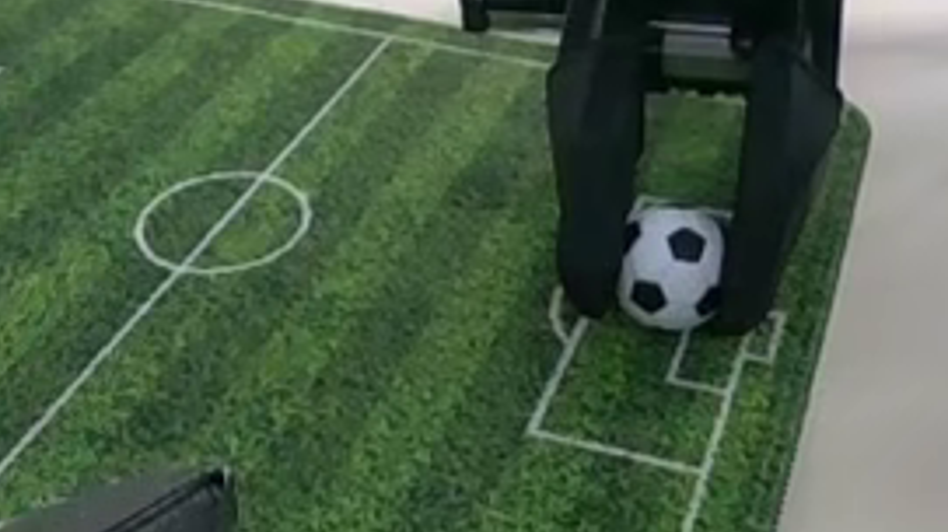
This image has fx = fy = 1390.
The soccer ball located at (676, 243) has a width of 1.7 cm.
